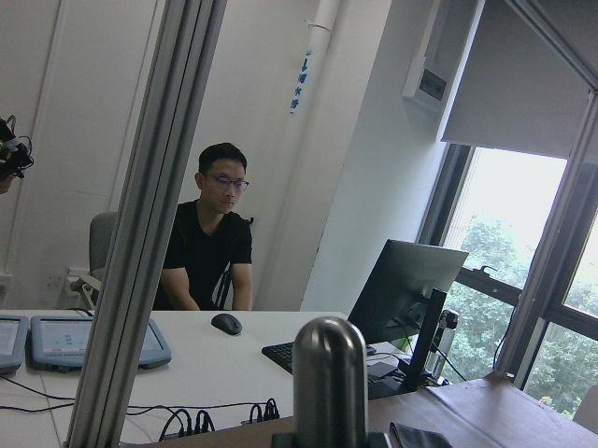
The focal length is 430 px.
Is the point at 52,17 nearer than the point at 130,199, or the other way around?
the point at 130,199

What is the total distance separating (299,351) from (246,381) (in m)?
0.950

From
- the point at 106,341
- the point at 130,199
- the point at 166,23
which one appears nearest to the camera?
the point at 166,23

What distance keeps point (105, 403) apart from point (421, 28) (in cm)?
261.6

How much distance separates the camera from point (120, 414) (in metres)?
0.585

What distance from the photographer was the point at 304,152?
271.2 cm

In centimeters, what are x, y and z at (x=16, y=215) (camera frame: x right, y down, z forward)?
(-139.9, -5.7, 214.1)

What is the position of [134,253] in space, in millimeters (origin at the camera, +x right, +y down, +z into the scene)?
(-202, 33, 532)

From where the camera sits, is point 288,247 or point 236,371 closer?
point 236,371

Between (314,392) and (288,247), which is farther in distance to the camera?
(288,247)

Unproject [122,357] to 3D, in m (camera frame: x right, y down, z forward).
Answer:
(-0.229, 0.171, 0.563)

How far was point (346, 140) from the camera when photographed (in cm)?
248.4

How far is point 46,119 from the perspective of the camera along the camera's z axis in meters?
2.098

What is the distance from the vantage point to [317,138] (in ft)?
8.687

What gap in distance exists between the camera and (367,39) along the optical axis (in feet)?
8.062

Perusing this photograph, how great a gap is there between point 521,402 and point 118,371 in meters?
1.053

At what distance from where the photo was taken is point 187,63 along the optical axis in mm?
499

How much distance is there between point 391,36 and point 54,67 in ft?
5.699

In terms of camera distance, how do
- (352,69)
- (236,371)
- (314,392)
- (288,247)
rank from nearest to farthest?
(314,392)
(236,371)
(352,69)
(288,247)

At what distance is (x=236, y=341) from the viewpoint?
3.944ft

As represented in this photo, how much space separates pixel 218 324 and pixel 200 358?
0.623 feet

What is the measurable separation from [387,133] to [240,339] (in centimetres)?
180.0

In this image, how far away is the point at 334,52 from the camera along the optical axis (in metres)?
2.620
